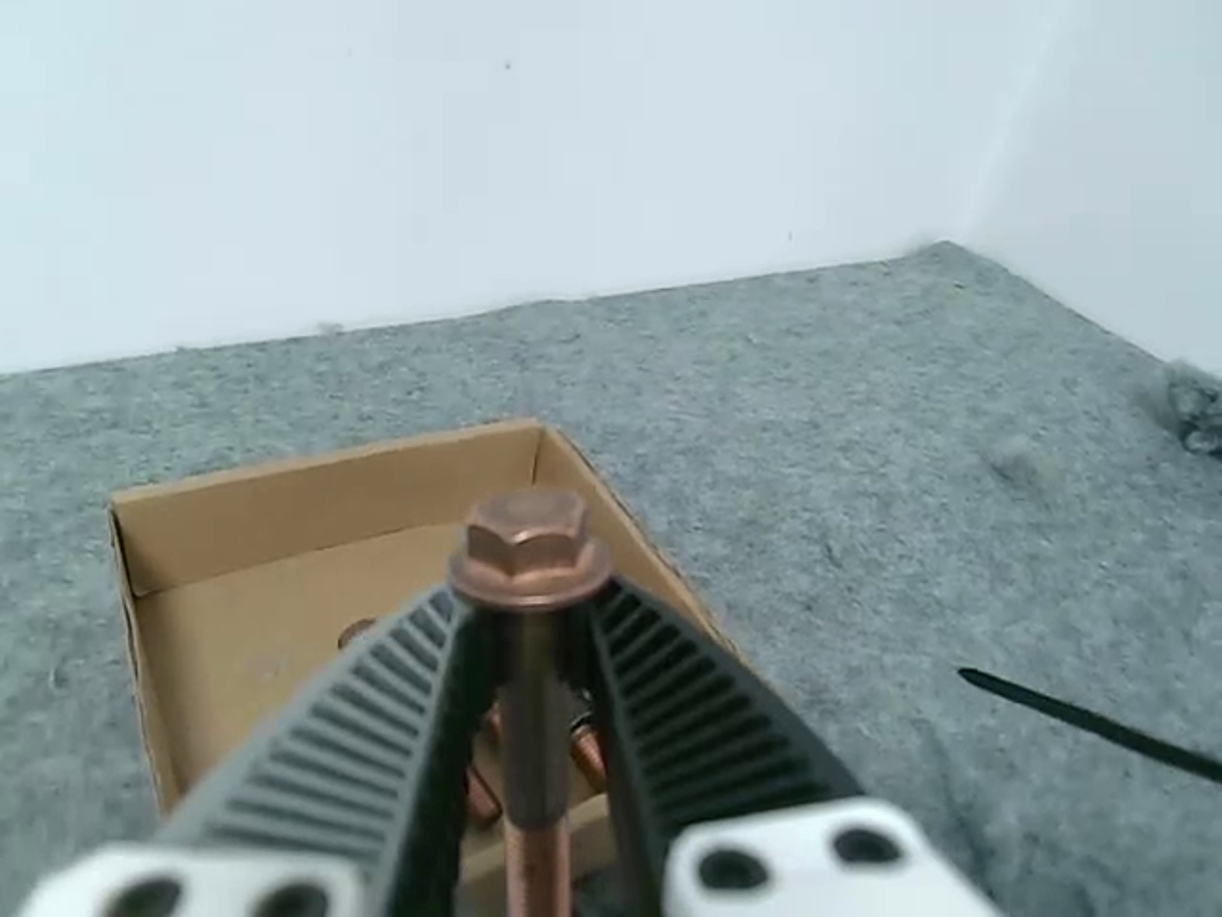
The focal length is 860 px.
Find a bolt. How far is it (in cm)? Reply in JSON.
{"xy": [531, 553], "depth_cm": 11.0}
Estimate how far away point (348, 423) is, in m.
0.385
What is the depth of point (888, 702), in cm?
31.3
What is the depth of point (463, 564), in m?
0.114
